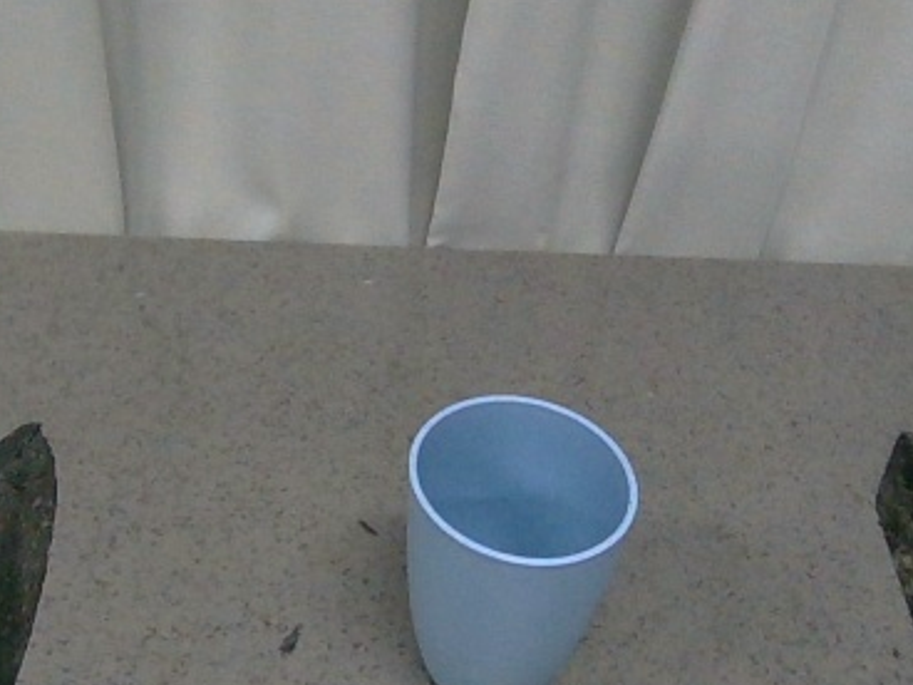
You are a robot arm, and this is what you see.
Query: Is the blue cup at 522,487 less than 0.7 meters from where the fingers end? True or false?
Result: true
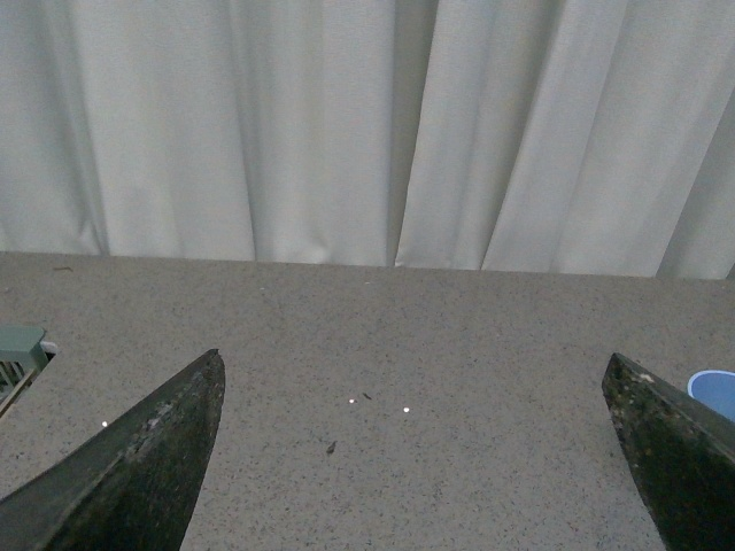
Query: Is the blue cup at 710,387 less than 0.78 meters from where the fingers end? True or false?
Result: true
